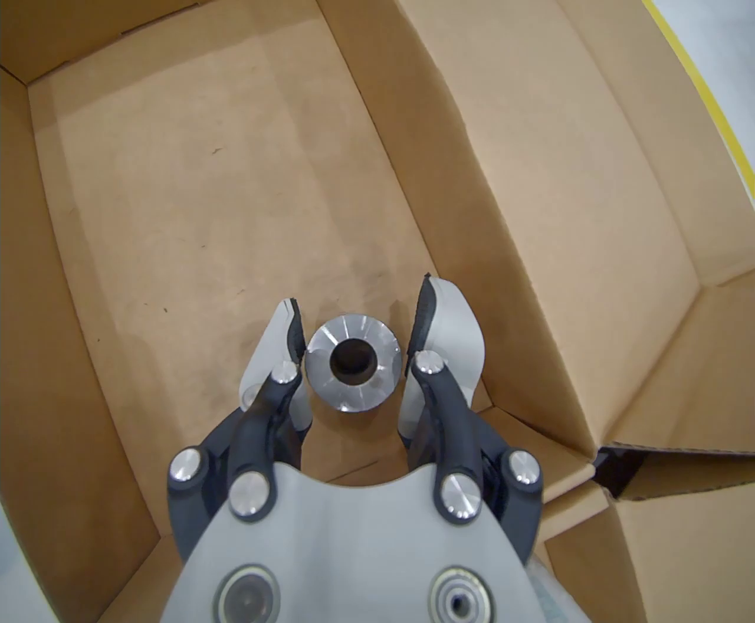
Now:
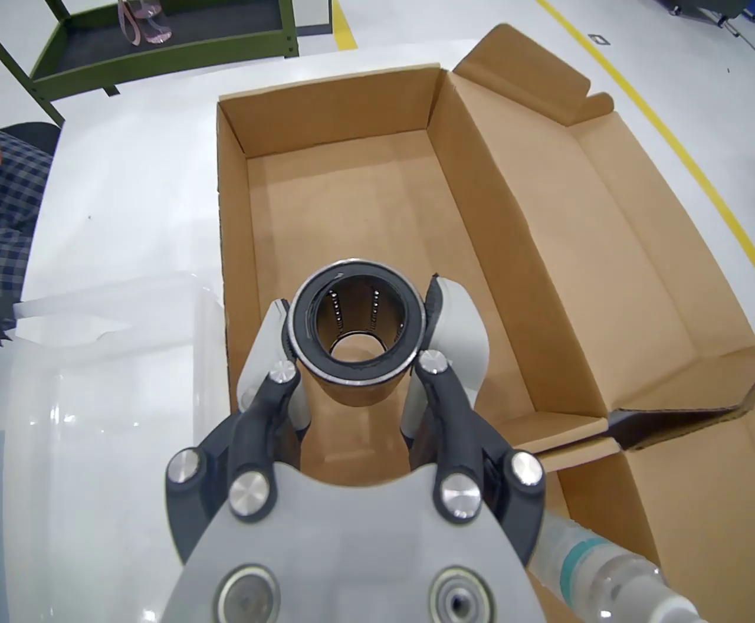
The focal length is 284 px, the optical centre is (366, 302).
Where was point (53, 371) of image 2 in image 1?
out of view
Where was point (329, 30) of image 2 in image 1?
out of view
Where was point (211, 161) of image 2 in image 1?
out of view
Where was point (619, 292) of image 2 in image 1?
[617, 224]
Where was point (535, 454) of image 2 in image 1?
hidden
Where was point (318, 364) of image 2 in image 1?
moved
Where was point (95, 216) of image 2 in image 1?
out of view
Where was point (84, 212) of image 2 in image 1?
out of view
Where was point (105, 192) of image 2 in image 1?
out of view
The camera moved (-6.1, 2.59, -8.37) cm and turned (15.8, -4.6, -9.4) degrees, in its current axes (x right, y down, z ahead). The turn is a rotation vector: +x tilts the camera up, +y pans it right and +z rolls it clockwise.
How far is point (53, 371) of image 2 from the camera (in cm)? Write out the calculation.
Same point in image 1: out of view, so can't triangulate
Estimated depth ≈ 22.9 cm
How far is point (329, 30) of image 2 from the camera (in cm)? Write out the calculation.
Same point in image 1: out of view, so can't triangulate
Estimated depth ≈ 142.7 cm
